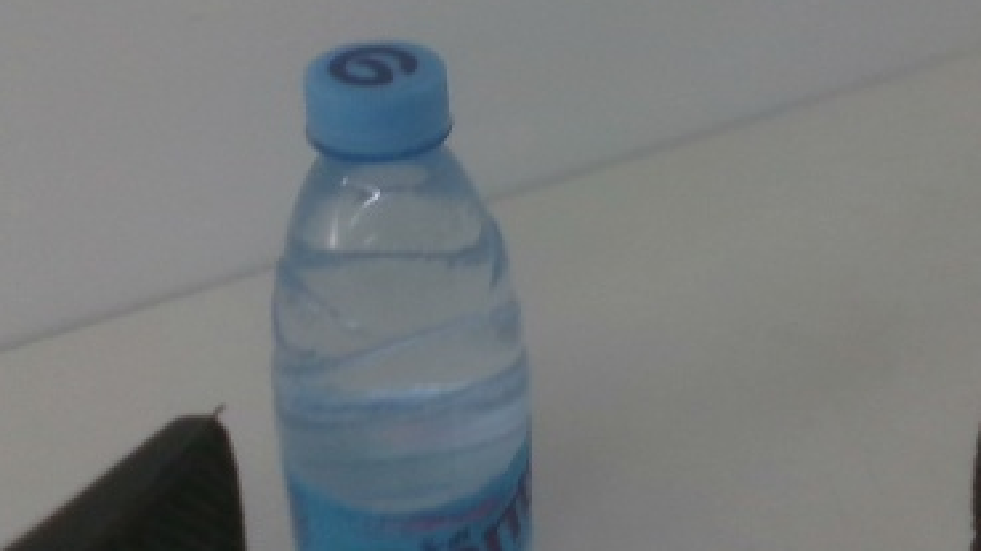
The bottle at <400, 384> lies roughly 16.9 cm from the fingertips.
